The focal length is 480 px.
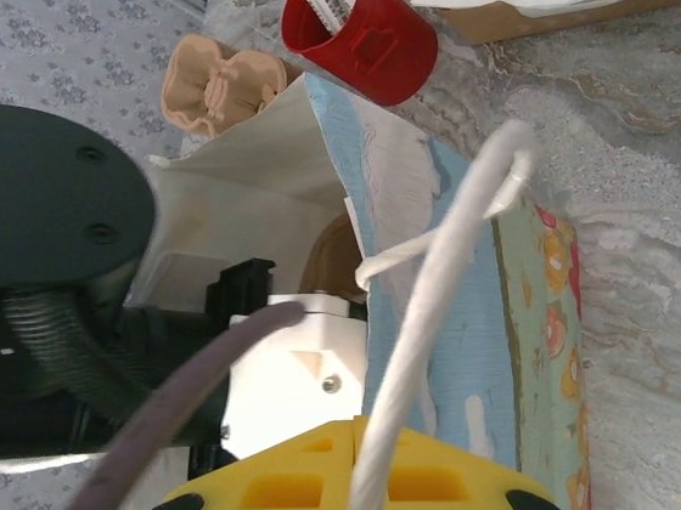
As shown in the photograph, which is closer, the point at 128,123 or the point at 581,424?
the point at 581,424

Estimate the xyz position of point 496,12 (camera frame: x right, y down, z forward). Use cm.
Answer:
(12.1, -18.8, 36.5)

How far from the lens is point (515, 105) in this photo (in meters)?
0.389

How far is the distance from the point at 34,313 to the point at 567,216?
339 millimetres

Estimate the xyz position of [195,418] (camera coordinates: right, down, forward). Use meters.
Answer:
(-0.056, 0.063, 0.183)

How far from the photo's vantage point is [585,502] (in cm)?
29.4

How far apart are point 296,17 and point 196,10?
52.2cm

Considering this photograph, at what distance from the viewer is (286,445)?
79 mm

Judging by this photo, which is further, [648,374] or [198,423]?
[648,374]

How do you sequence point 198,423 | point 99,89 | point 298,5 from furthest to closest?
point 99,89, point 298,5, point 198,423

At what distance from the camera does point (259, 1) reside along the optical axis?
0.694 meters

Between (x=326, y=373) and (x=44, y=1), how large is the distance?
2.652 ft

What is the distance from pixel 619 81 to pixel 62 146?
1.176 ft

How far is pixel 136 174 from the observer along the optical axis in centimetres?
13.0

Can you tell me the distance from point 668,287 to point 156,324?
11.85 inches

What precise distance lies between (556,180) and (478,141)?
8.0 cm

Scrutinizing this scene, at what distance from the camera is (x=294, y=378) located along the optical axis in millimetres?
159

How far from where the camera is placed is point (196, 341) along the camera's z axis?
187 mm

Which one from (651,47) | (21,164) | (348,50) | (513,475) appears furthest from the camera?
(348,50)

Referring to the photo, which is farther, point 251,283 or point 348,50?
point 348,50

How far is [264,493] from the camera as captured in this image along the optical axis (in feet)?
0.232

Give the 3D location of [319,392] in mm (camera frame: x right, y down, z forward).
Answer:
(-7, 45, 154)

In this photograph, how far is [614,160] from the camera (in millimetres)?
329
